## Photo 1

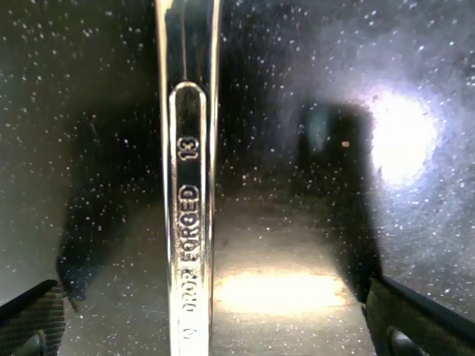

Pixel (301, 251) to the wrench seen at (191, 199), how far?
Close to 34 mm.
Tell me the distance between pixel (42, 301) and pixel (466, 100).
About 115 mm, straight-line.
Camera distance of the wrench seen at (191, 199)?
Roughly 82 mm from the viewpoint.
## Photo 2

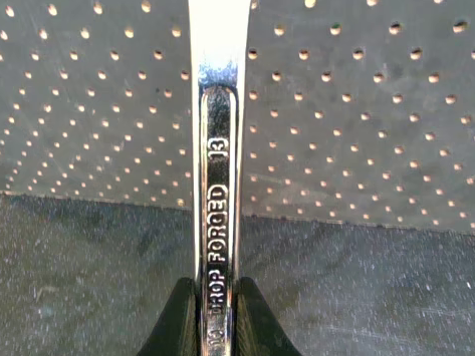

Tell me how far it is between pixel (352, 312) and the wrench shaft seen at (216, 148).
About 222 mm, straight-line.
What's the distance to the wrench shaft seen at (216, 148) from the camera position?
The wrench shaft seen at (216, 148) sits about 75 mm away.
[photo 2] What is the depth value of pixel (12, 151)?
Depth: 265 mm.
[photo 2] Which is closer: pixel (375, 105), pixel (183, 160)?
Pixel (375, 105) is the nearer one.
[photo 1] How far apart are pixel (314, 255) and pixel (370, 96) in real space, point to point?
My estimate is 44 mm.
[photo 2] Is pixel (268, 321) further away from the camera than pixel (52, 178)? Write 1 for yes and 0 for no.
0
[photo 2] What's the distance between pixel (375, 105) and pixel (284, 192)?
Roughly 99 mm.
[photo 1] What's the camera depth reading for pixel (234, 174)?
Estimated at 80 mm.
